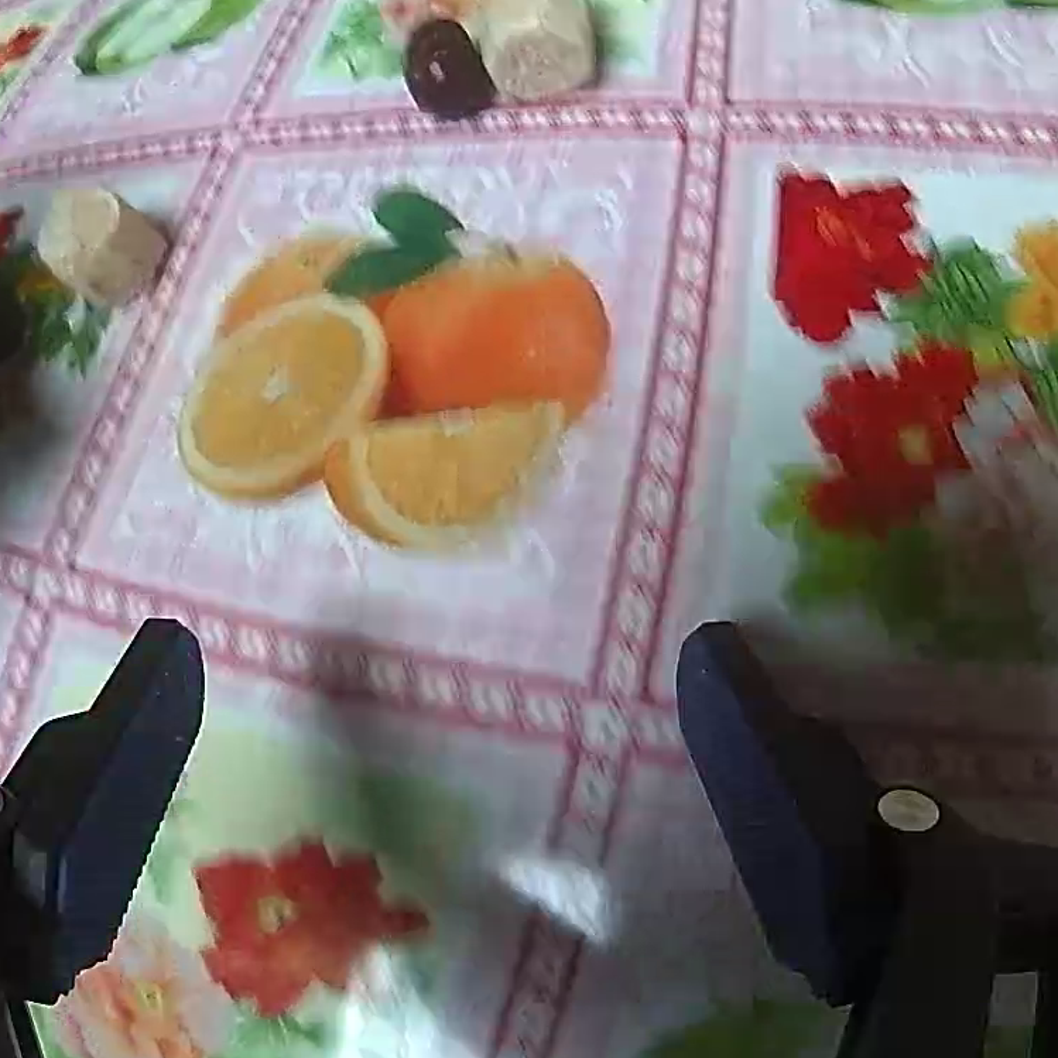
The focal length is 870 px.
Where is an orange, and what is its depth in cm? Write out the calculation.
Location: (510, 324)
Edges: (385, 330), (611, 339)
Size in the image = √((611 − 385)² + (339 − 330)²) = 226 px
Actual size ≈ 4.5 cm
Depth = focal length × actual size / size in the image = 870 × 4.5 / 226 = 17.3 cm
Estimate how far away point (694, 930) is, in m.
0.105
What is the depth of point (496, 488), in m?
0.150
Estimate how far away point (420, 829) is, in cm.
12.6
